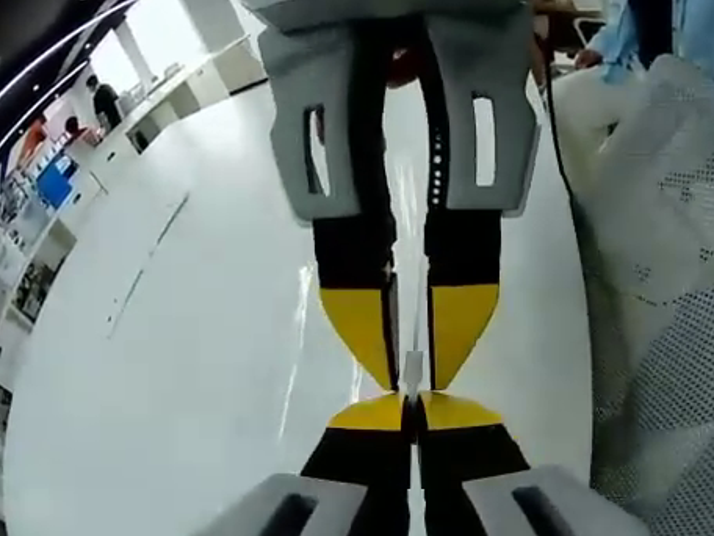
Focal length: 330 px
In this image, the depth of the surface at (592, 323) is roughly 201 mm.
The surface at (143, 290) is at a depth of 421 mm.
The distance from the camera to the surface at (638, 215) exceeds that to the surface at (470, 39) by 111 mm.
